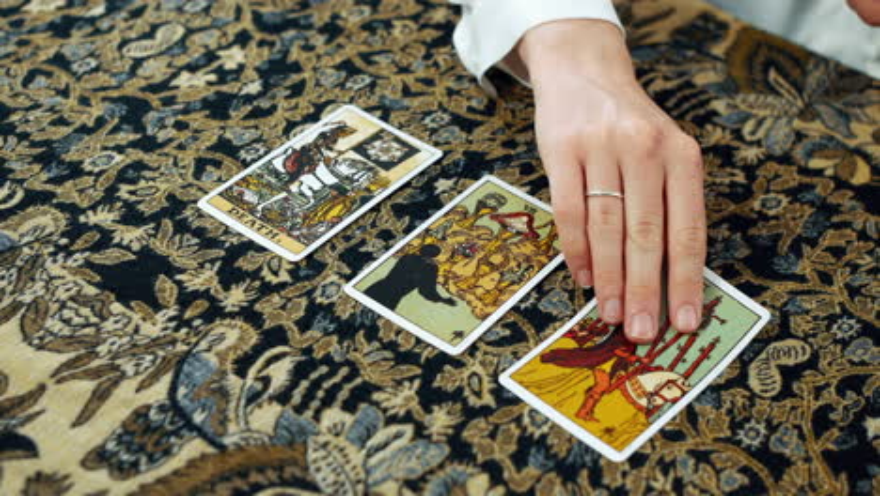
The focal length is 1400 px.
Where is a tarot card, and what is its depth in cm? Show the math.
Location: (632, 372)
Edge pixels: (533, 406), (768, 318)
Size in pixels = √((768 - 533)² + (406 - 318)²) = 251 px
True size ≈ 11.8 cm
Depth = focal length · true size / size in pixels = 1400 · 11.8 / 251 = 65.8 cm
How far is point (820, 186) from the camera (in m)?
0.753
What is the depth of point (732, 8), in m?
0.872
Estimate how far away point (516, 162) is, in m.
0.763
